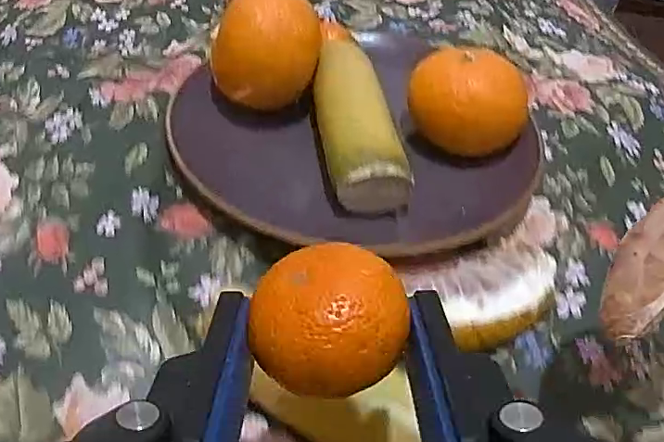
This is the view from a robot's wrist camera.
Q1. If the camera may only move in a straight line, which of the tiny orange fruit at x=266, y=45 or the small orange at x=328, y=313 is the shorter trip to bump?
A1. the small orange

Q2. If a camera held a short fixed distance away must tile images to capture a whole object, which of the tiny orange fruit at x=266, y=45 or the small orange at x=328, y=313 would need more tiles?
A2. the tiny orange fruit

